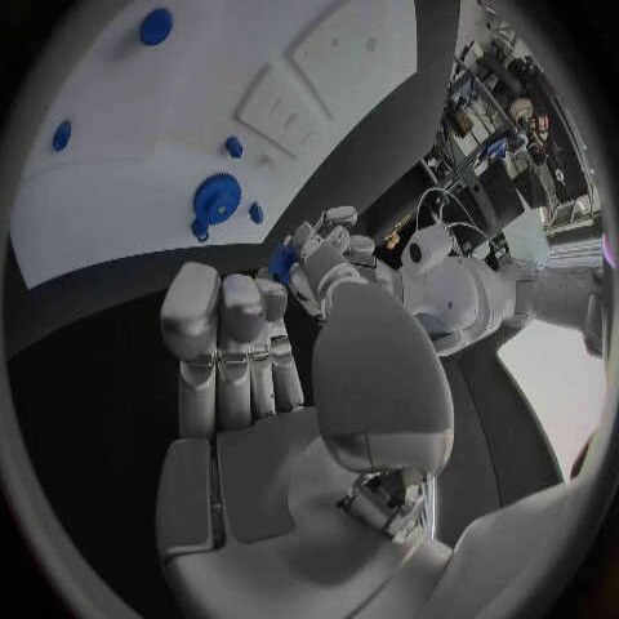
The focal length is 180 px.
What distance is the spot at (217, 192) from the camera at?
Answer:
Roughly 6.4in.
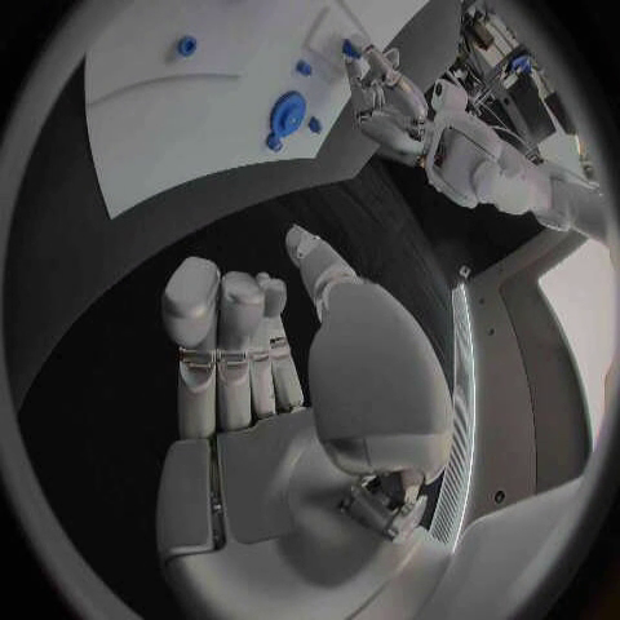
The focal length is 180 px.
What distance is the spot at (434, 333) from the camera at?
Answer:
Roughly 52.7in.
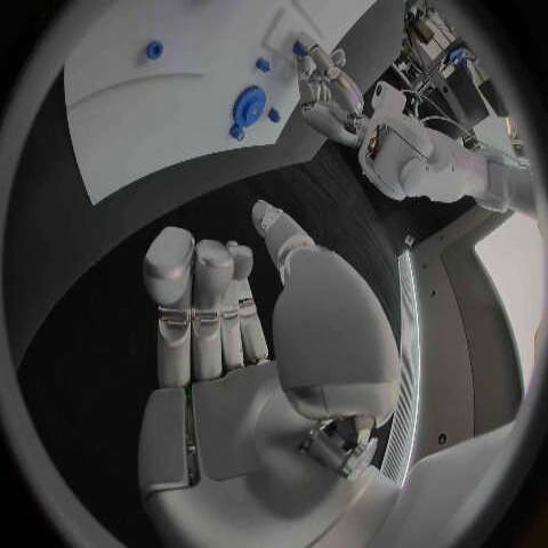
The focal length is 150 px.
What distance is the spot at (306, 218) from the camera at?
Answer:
Roughly 39.3in.
